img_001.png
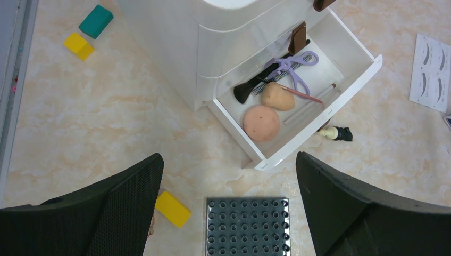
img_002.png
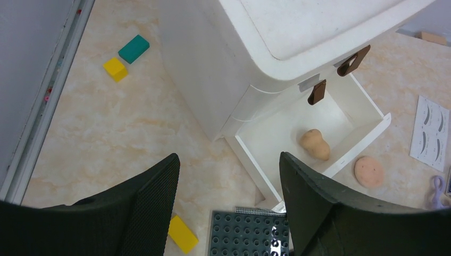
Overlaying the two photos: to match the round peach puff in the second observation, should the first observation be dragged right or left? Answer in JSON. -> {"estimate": "right"}
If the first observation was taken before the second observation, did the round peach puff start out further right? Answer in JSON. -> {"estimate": "no"}
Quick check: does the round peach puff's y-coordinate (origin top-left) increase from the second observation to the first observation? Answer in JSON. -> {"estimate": "no"}
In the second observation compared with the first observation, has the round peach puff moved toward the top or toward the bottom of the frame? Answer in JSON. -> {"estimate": "toward the bottom"}
